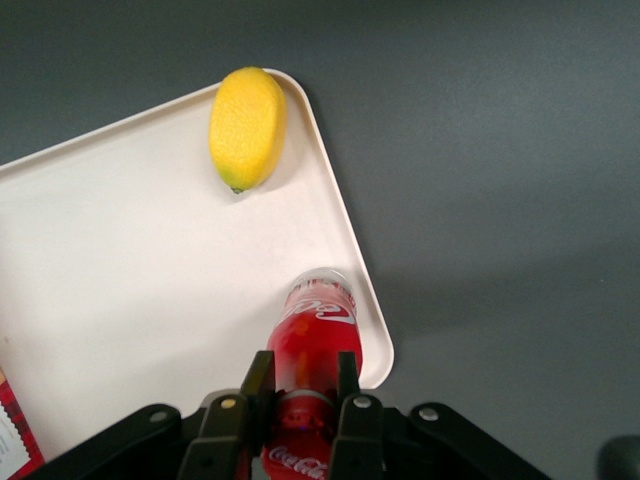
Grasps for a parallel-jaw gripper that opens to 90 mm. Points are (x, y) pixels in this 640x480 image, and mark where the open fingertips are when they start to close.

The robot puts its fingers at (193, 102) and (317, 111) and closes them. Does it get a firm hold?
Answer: Yes

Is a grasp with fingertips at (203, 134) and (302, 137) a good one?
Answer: Yes

